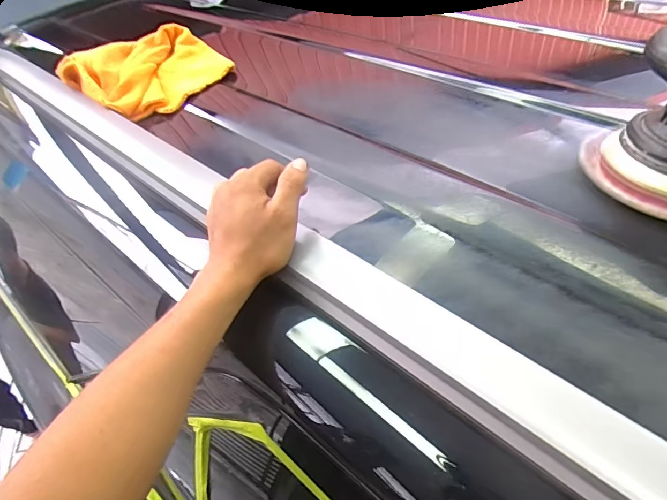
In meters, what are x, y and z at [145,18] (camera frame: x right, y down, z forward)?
(-0.400, -0.494, 0.880)

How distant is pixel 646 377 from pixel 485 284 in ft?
0.416

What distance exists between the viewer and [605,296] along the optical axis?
334 millimetres

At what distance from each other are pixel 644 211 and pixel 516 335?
0.616ft

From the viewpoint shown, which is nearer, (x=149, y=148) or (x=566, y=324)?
(x=566, y=324)

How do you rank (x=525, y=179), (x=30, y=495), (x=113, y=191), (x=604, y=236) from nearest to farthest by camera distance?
1. (x=30, y=495)
2. (x=604, y=236)
3. (x=525, y=179)
4. (x=113, y=191)

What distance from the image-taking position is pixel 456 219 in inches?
16.14

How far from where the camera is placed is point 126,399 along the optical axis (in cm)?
26.8

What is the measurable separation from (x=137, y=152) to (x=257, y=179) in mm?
282

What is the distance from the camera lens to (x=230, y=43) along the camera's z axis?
0.839m

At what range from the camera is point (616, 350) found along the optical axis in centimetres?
31.0

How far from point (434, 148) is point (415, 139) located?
2.7 cm

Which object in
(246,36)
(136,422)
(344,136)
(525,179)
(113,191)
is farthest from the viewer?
(246,36)

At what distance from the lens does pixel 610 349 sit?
0.311 metres

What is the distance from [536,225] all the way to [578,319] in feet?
0.344

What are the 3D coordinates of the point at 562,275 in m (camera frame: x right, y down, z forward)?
(0.195, 0.022, 0.352)

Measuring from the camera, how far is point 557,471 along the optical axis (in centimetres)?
27.6

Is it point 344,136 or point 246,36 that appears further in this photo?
point 246,36

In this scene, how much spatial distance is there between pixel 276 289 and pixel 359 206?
12.6 cm

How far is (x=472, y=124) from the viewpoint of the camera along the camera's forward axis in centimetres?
50.0

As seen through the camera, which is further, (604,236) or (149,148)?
(149,148)

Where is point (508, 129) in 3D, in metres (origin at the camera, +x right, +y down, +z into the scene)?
(0.207, -0.143, 0.491)

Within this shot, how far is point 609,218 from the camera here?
39.1 centimetres
